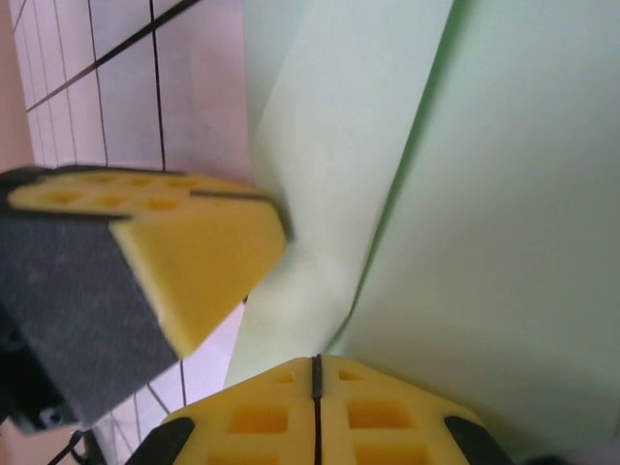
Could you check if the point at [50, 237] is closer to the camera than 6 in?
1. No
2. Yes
2

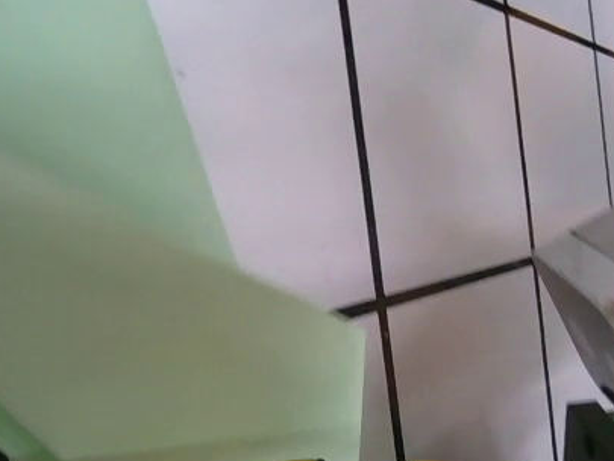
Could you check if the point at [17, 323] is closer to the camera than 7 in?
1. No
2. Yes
2

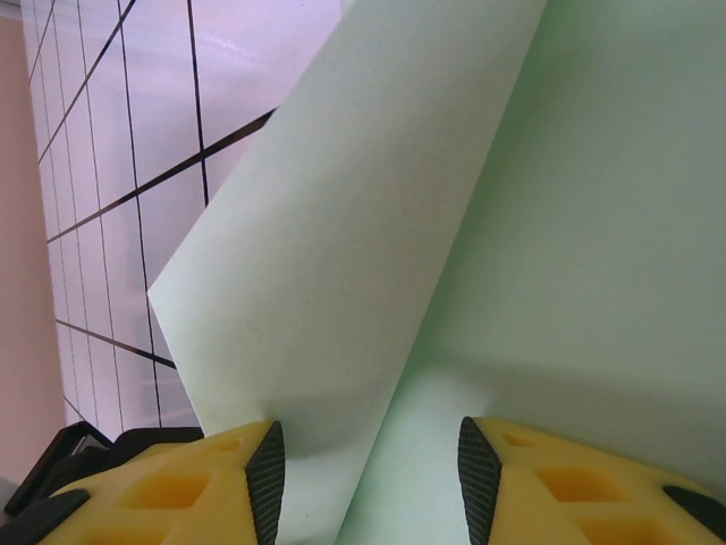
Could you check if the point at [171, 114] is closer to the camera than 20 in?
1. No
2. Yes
2

